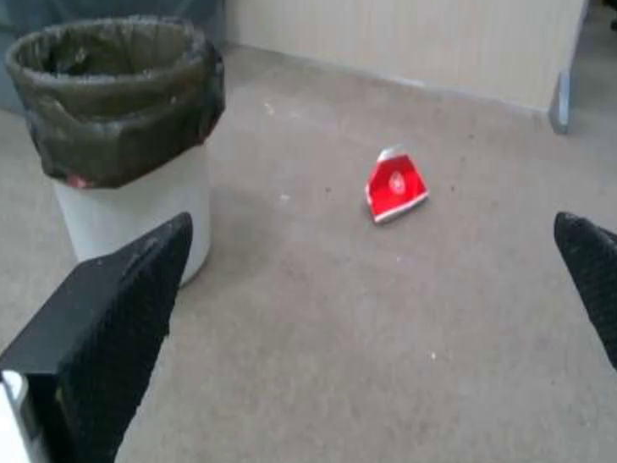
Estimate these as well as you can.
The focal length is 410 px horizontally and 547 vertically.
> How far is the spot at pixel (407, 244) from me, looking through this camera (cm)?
74.2 cm
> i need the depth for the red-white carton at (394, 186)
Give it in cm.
83.4 cm
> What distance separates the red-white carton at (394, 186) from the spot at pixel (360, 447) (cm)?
46.2 cm
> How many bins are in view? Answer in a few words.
Just one bin
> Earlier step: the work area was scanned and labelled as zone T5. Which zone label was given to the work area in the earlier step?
The work area was labelled as zone T5.
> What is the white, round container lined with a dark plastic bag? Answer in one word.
Bin
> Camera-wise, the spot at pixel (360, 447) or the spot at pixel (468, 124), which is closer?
the spot at pixel (360, 447)
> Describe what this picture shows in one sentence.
A gripper with two black fingers is above a grey-brown floor, where a crumpled red and white item lies to the right of a white bin lined with a dark bag.
